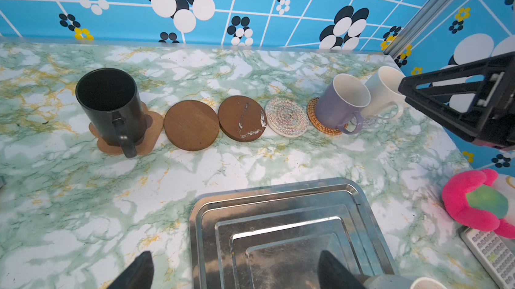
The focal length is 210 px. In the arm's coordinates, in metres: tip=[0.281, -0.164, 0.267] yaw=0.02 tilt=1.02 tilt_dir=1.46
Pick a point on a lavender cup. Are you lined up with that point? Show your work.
Lavender cup: at (339, 107)
Where the gripper would land, going straight down: (196, 272)
Offset right in the image ≈ 0.265 m
Offset up in the image ≈ 0.277 m
Image right, in the arm's axes = (cos(yaw), sin(yaw)) = (cos(0.02), sin(0.02)) = (1.000, 0.020)
Image up, in the arm's axes = (-sin(yaw), cos(yaw)) = (-0.020, 1.000)
Move = offset right × image right + offset up × image up = 0.265 × (1.000, 0.020) + 0.277 × (-0.020, 1.000) = (0.259, 0.282) m
New position = tip + move = (0.281, -0.164) + (0.259, 0.282) = (0.540, 0.118) m
Distance to move = √(0.259² + 0.282²) = 0.383 m
Lined up (within 0.02 m)? 0.383 ≥ 0.02, so no
